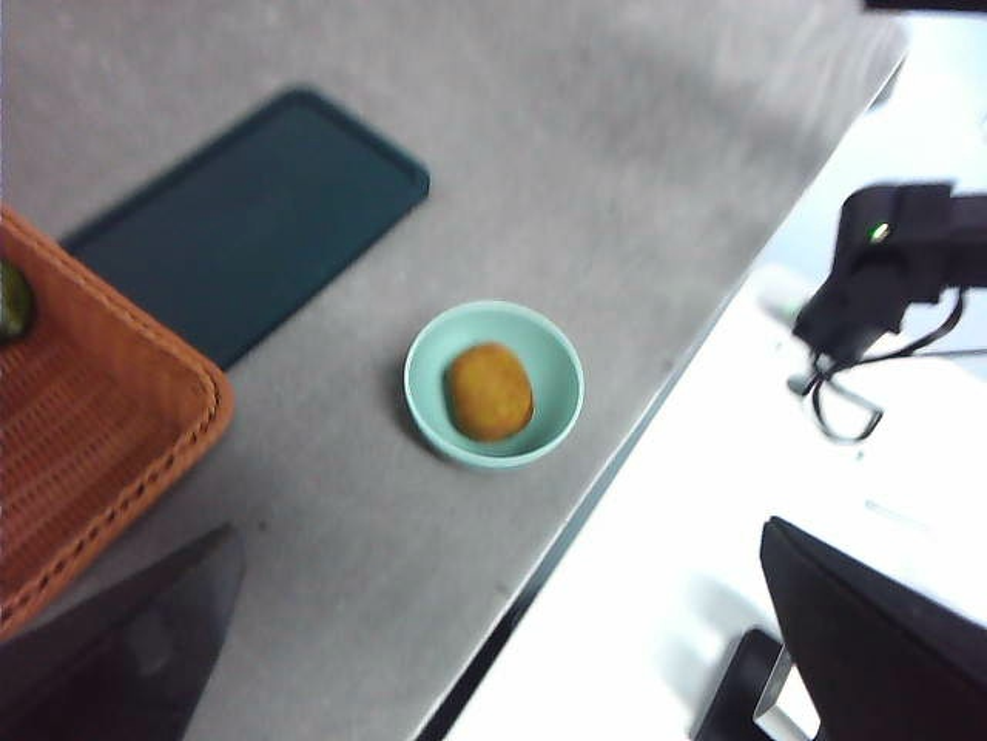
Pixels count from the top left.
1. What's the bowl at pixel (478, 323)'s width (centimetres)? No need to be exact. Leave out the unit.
12
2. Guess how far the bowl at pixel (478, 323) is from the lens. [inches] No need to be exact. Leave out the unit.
20
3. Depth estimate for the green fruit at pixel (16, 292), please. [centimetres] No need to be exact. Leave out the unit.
45
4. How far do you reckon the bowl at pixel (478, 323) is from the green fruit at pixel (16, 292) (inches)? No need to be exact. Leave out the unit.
12
